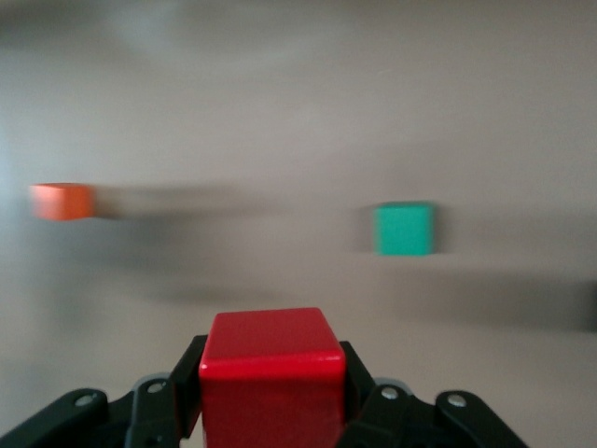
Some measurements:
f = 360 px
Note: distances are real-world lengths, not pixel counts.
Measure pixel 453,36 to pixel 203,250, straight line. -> 0.39 metres
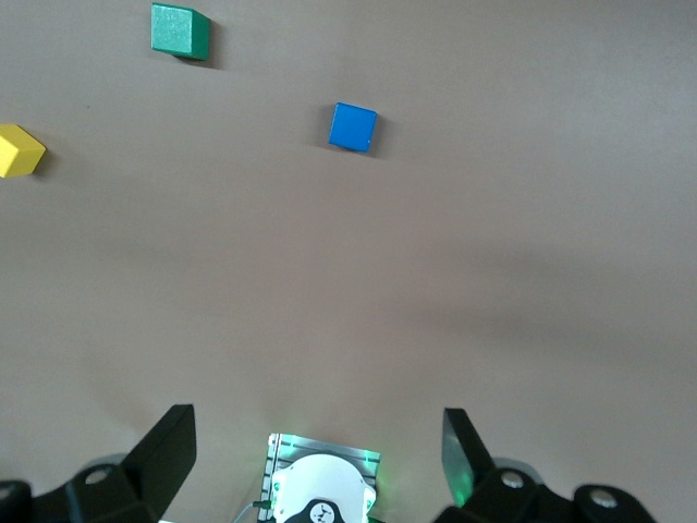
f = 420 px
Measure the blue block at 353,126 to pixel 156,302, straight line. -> 0.41 metres
